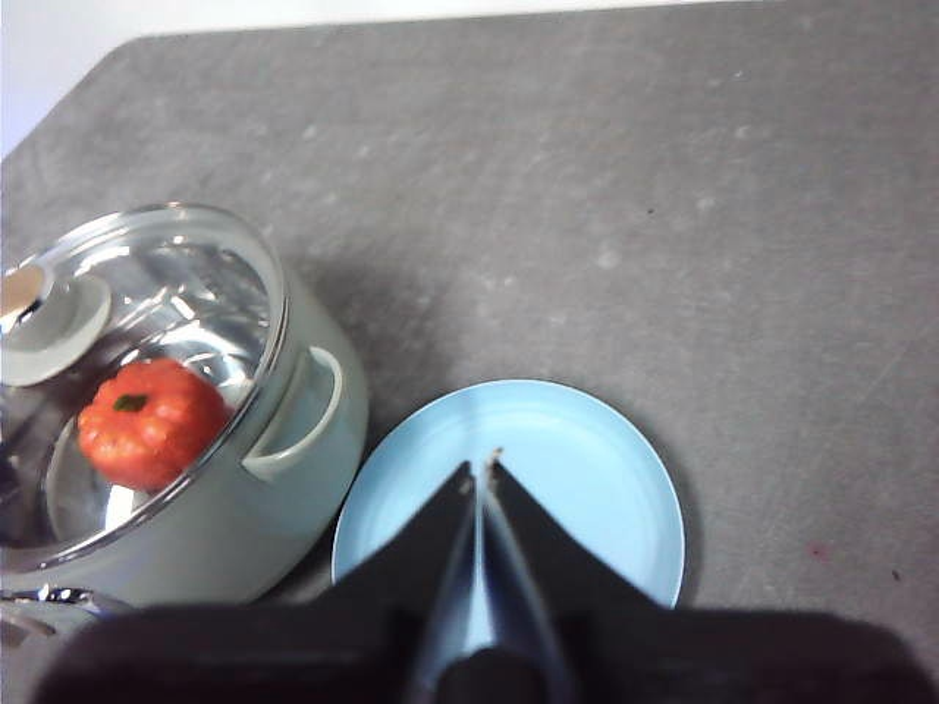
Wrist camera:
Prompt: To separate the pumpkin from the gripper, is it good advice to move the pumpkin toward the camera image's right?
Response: no

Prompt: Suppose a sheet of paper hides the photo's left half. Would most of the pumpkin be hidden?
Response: yes

